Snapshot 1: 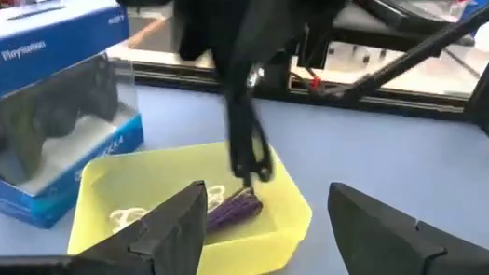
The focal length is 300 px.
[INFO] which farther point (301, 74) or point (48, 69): point (301, 74)
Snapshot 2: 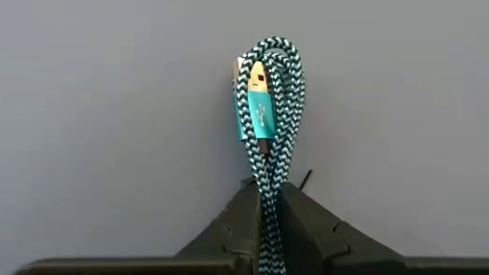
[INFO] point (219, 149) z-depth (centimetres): 10
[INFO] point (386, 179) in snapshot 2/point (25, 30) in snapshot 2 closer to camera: point (25, 30) in snapshot 2
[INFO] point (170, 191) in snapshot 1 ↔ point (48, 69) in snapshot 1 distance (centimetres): 18
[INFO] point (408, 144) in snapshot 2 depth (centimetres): 12
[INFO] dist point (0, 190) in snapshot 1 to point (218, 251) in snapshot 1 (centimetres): 25
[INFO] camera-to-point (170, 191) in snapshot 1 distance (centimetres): 36
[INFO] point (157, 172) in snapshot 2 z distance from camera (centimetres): 10
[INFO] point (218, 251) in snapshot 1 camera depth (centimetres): 24
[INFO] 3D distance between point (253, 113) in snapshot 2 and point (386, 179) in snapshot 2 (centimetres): 6
